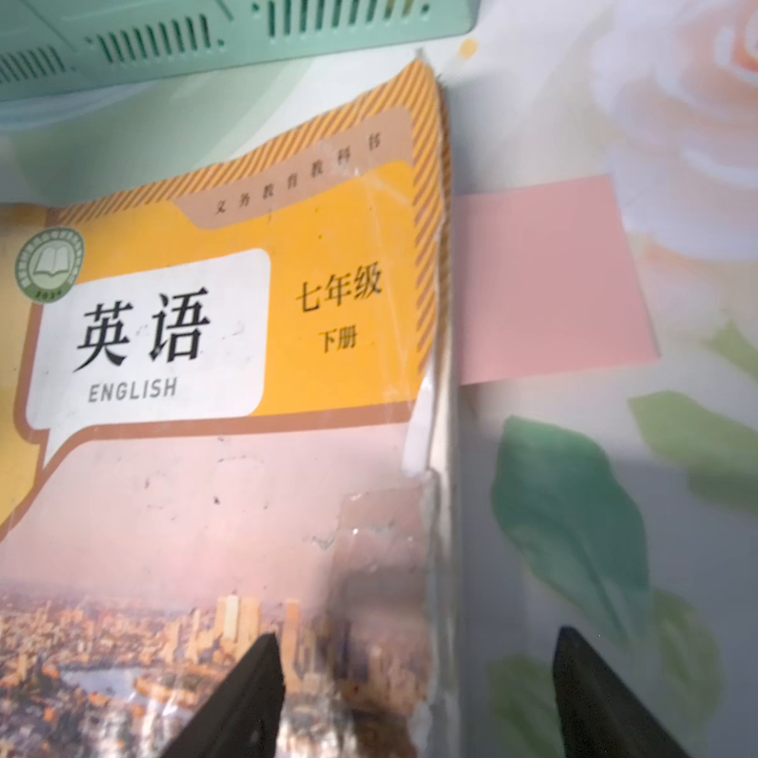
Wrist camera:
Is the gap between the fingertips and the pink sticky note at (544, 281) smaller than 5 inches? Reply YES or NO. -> YES
